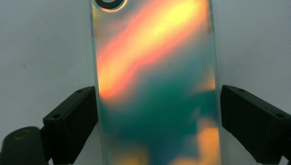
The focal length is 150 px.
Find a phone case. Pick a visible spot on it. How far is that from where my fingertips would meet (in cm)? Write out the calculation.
Where the fingertips would meet: at (158, 92), depth: about 11.4 cm
Phone case: at (156, 85), depth: about 8.8 cm
Ahead = object depth - fingertip depth = 8.8 - 11.4 = -2.6 cm
Right of the fingertips: about -0.3 cm
Down from the fingertips: about -0.6 cm
Distance = sqrt(ahead^2 + right^2 + down^2) = sqrt((-2.6)^2 + (-0.3)^2 + (-0.6)^2) = 2.7 cm
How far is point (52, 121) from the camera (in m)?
0.058
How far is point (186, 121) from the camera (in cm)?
8.8
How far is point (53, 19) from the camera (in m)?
0.102
